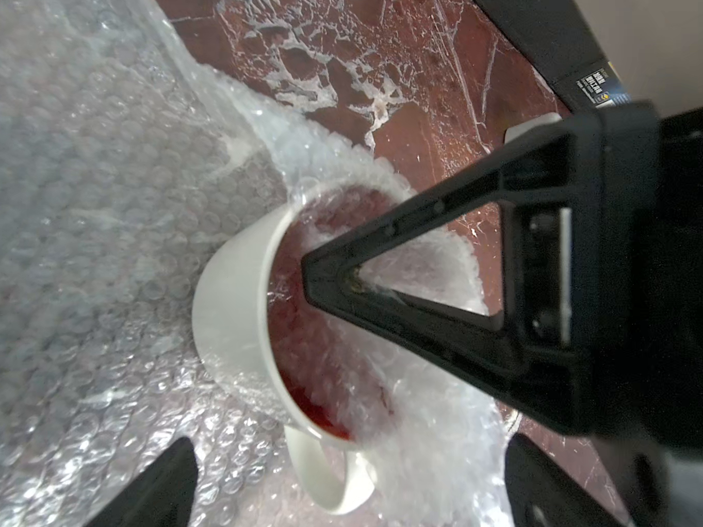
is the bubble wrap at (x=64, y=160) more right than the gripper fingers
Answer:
No.
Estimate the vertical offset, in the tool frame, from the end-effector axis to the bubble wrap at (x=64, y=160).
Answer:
Up 0.056 m.
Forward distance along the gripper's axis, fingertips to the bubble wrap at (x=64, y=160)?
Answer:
0.080 m.
